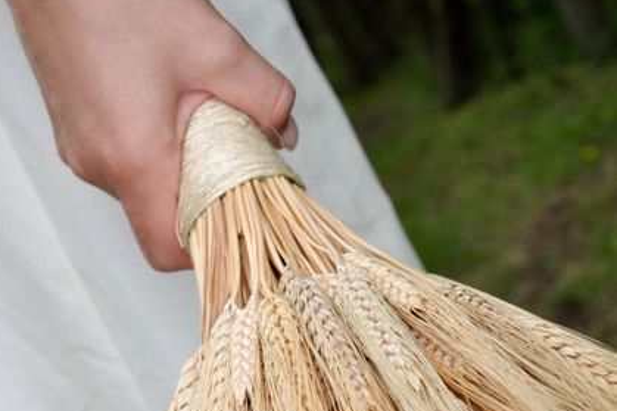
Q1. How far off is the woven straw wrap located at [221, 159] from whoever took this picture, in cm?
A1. Along the camera's viewing axis, the woven straw wrap located at [221, 159] is 68.7 centimeters out.

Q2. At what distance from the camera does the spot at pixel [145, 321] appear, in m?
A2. The spot at pixel [145, 321] appears at a camera distance of 0.858 meters.

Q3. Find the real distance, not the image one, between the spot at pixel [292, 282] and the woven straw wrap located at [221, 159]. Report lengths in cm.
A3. Measured point to point, the spot at pixel [292, 282] and the woven straw wrap located at [221, 159] are 6.2 centimeters apart.

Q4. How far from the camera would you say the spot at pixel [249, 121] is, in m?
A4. In this image, the depth of the spot at pixel [249, 121] is roughly 0.704 meters.

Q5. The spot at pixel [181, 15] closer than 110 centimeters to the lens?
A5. Yep

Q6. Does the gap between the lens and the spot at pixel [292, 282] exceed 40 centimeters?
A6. Yep

